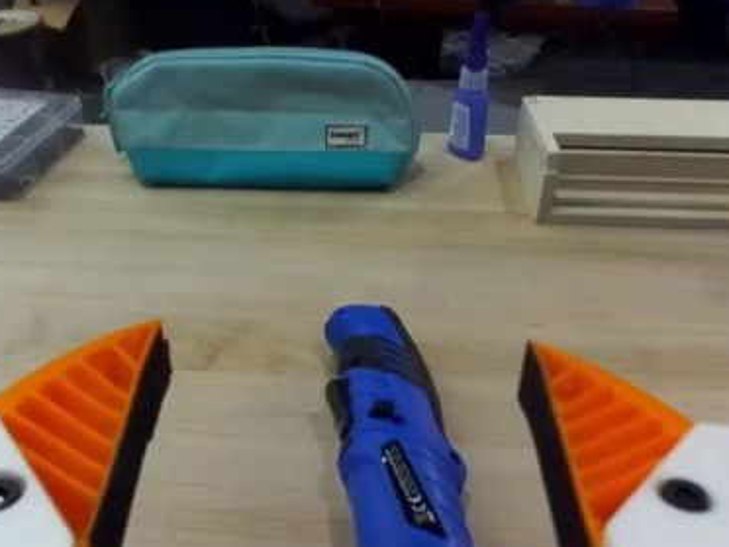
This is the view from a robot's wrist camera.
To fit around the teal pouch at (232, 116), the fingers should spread 10.4 cm.
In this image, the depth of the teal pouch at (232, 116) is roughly 55.7 cm.
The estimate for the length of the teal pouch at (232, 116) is 24.0 cm.
